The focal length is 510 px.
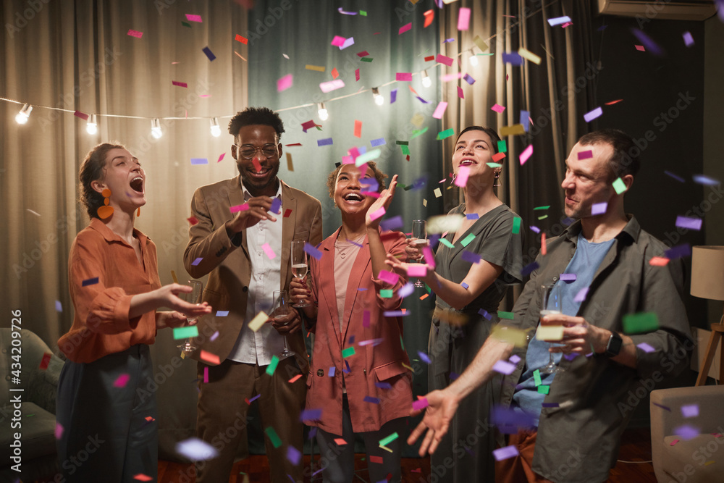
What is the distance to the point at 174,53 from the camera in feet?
12.0

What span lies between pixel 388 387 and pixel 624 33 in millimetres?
3311

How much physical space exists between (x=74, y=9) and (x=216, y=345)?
9.25 ft

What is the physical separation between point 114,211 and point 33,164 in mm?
1904

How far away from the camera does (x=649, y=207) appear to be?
3900mm

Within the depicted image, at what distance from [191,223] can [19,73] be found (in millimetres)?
2218

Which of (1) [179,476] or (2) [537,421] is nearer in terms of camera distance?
(2) [537,421]

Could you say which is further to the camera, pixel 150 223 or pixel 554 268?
pixel 150 223

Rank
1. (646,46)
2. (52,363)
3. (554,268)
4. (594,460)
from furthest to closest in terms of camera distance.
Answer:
(646,46), (52,363), (554,268), (594,460)

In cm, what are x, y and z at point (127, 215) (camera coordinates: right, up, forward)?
(-99, 11, 215)

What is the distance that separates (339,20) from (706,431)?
348 centimetres

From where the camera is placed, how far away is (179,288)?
1.76 m

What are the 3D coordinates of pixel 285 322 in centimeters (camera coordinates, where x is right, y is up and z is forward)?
(-33, -35, 220)

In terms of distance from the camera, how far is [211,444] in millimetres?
2229

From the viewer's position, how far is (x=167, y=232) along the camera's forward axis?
12.0ft

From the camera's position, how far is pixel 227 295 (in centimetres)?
230

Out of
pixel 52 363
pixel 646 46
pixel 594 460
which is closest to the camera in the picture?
pixel 594 460

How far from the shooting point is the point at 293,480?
7.45ft

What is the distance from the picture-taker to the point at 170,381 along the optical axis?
11.7 feet

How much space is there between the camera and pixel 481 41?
11.8 ft

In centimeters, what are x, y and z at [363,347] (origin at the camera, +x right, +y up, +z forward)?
(0, -45, 215)

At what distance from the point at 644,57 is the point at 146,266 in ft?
12.4

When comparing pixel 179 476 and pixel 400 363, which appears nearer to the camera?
pixel 400 363
